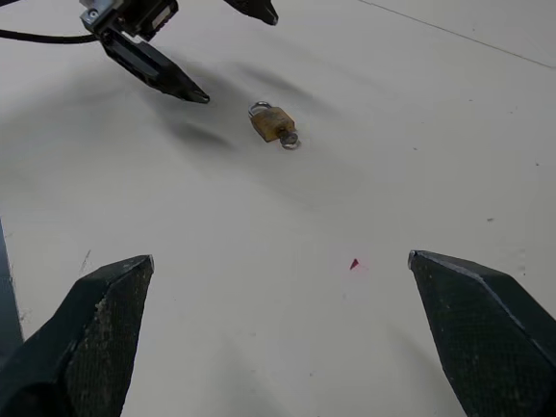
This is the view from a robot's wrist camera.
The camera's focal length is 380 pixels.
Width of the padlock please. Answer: 2.5 centimeters
